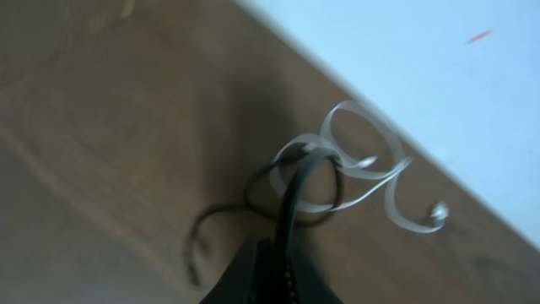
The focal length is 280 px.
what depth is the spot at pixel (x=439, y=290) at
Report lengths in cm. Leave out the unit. 36.3
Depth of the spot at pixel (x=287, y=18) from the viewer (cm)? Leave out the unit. 40.4
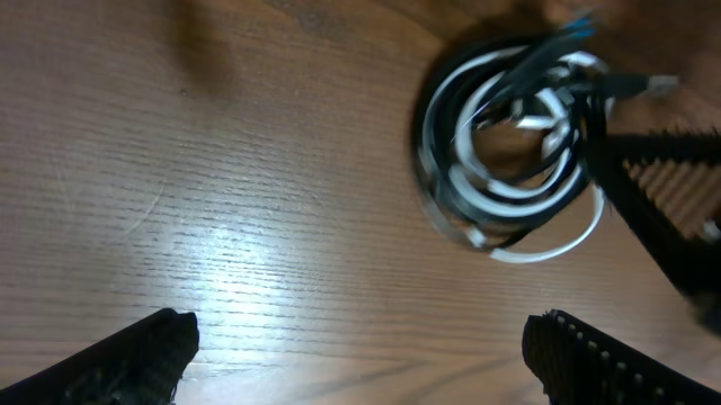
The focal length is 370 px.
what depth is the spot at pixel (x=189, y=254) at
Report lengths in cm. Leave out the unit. 17.3
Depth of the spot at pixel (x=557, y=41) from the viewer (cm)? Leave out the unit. 17.4
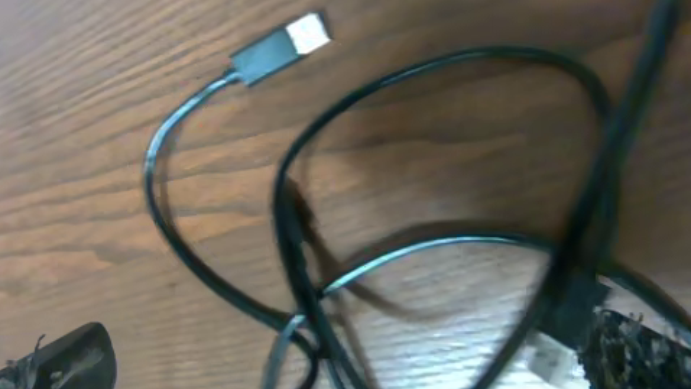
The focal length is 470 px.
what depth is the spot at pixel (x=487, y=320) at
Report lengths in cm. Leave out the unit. 15.5
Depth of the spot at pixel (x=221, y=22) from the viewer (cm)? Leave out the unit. 20.7
